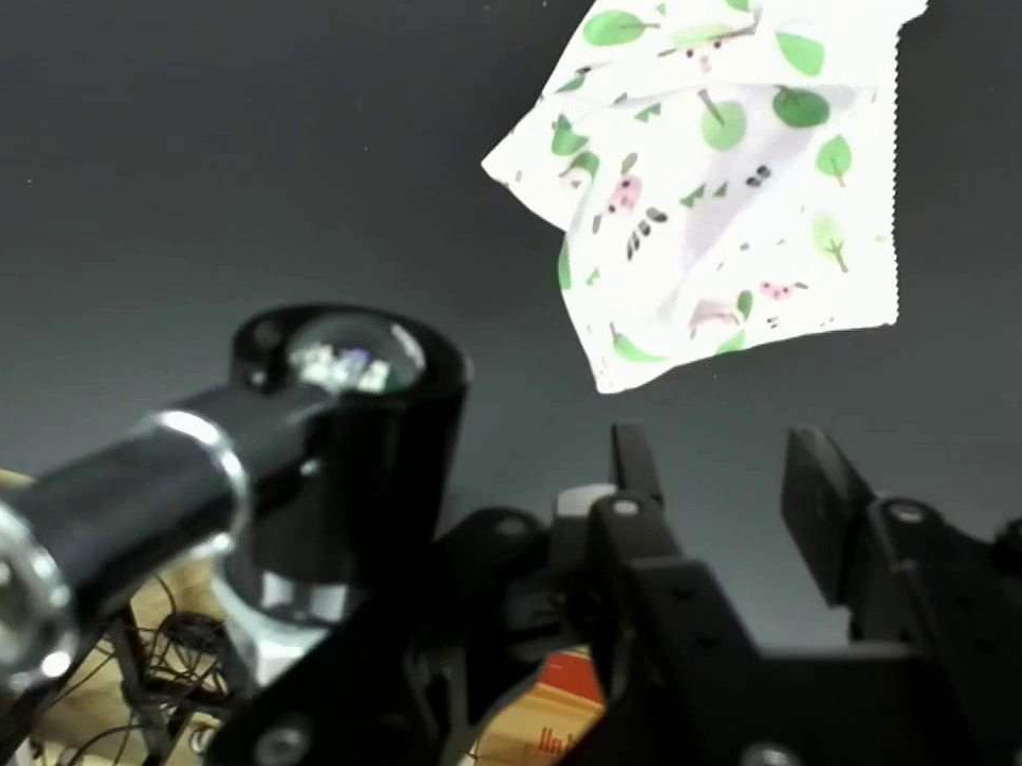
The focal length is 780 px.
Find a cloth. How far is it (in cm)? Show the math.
Pixel: (696, 152)
Endpoints: (515, 196), (893, 196)
Apparent span = 893 − 515 = 378 px
True span ≈ 13.2 cm
Distance from the camera = focal length × true span ÷ apparent span = 780 × 13.2 ÷ 378 = 27.2 cm
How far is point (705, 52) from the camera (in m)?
0.251
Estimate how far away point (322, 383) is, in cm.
12.0
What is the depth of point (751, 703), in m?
0.076
